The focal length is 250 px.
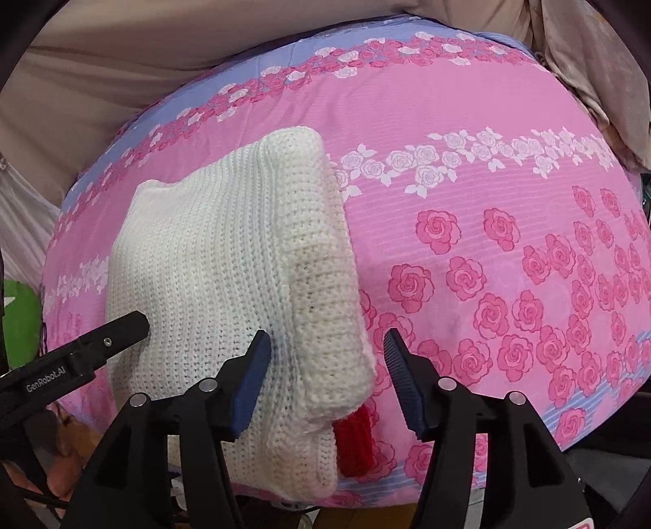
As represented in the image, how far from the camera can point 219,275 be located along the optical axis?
0.14 meters

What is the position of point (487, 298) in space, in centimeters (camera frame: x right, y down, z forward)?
(11.6, 1.7, 15.6)

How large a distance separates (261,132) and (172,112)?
0.34 meters

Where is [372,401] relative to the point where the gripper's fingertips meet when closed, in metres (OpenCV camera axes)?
(0.030, 0.049, 0.025)

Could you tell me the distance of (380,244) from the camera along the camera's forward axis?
0.619ft

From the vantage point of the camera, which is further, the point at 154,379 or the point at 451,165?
the point at 451,165

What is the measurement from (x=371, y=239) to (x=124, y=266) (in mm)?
200

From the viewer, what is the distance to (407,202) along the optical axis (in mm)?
195

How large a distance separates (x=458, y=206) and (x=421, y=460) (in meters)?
0.20

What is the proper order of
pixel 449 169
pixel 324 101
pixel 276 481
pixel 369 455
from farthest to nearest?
pixel 324 101 → pixel 449 169 → pixel 369 455 → pixel 276 481

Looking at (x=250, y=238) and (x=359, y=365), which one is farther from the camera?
(x=250, y=238)

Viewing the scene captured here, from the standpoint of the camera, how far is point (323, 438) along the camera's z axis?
0.340 feet

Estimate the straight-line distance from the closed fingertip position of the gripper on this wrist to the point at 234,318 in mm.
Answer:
53

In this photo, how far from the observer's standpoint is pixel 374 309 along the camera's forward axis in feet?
0.57

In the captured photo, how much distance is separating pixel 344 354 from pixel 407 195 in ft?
0.48

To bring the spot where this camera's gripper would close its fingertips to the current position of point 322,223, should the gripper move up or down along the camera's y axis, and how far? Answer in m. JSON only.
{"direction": "up", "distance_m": 0.062}

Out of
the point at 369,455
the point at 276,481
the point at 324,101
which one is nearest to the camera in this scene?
the point at 276,481

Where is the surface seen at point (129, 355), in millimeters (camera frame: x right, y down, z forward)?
(-139, 57, 130)

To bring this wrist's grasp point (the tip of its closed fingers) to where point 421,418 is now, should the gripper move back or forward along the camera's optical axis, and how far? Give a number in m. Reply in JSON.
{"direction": "back", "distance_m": 0.065}

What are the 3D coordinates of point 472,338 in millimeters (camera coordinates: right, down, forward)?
(101, 45, 152)

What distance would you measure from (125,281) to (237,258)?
0.346ft

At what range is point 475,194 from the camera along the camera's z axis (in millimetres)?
183

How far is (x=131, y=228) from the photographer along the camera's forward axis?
173mm

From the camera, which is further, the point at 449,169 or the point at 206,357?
the point at 449,169

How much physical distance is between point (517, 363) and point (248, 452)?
182 mm

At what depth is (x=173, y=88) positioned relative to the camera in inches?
18.71

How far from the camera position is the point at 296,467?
9.0 cm
